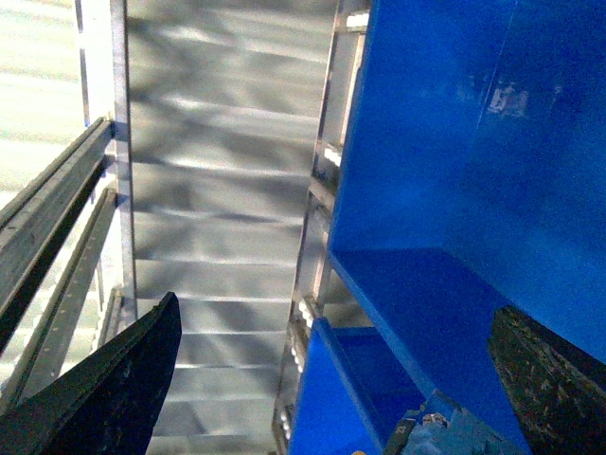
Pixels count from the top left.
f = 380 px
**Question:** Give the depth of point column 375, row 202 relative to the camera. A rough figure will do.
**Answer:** 49 centimetres

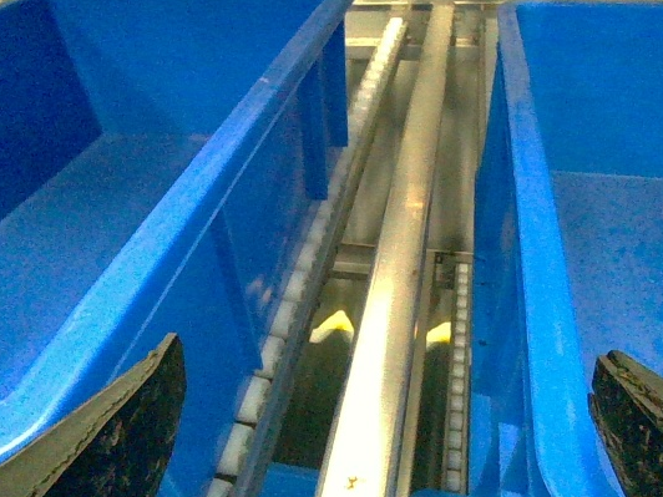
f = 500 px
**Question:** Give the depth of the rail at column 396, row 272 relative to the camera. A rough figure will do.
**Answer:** 38 centimetres

